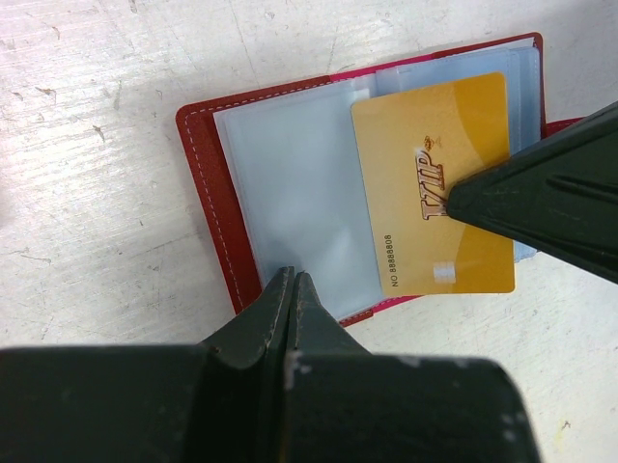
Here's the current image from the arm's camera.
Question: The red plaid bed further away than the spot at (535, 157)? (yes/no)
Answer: red plaid bed not found

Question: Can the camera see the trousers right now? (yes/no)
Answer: no

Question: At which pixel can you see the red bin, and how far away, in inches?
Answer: red bin not visible

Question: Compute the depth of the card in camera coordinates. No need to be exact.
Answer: 6 in

